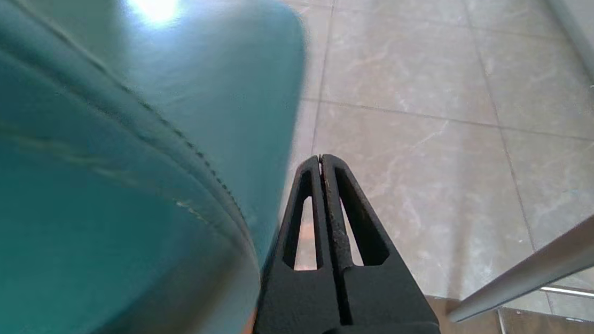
[INFO] camera depth of the point at (417, 117): 1.18 m
[INFO] the point at (518, 331) depth value: 0.77 m
[INFO] larger camera distance the point at (581, 114) or the point at (487, 45): the point at (487, 45)
[INFO] farther from lens, the point at (532, 88) or the point at (354, 160): the point at (532, 88)
[INFO] 3D dist the point at (581, 114) to the point at (518, 331): 0.89 m
